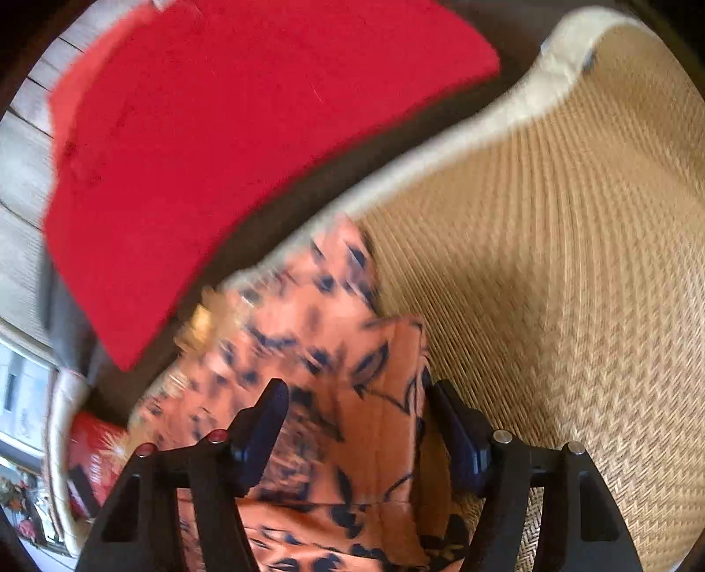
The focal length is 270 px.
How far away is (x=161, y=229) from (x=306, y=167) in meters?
0.22

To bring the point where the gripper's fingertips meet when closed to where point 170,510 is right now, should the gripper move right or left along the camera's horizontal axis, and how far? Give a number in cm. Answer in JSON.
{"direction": "left", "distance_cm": 5.7}

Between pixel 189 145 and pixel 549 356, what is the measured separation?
1.332ft

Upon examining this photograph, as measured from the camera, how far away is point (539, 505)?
0.08 m

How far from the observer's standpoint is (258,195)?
0.27 meters

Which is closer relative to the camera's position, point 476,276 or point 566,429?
point 566,429

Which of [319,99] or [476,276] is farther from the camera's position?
[319,99]

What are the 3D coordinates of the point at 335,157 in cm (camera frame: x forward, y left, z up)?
(25.9, 2.2, 16.3)

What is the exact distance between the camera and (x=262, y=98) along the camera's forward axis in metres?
0.22

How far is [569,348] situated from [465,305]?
0.230 ft

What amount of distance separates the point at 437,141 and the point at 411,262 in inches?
6.36

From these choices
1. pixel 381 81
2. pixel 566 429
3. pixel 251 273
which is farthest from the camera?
pixel 251 273

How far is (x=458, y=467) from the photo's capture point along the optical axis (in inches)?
2.94

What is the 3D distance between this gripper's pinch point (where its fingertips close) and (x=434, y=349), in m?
0.06

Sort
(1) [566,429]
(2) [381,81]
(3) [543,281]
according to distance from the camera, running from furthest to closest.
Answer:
(2) [381,81] > (3) [543,281] > (1) [566,429]

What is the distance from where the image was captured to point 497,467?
0.06 metres

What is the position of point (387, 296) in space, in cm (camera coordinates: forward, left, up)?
(19.8, -2.3, 1.0)

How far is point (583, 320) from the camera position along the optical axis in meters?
0.11

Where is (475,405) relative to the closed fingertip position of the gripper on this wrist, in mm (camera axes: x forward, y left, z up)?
(1, -63, -15)

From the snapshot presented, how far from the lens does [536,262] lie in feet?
0.46

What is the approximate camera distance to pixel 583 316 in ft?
0.37

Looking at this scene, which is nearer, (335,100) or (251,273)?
(335,100)

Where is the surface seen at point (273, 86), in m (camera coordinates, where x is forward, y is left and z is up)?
(0.217, 0.091, 0.248)

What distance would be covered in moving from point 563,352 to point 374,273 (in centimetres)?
14.5

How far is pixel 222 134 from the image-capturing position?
242mm

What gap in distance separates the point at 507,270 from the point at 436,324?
5.8 cm

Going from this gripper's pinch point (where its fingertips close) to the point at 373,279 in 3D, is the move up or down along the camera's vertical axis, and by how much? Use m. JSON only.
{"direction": "up", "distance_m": 0.060}
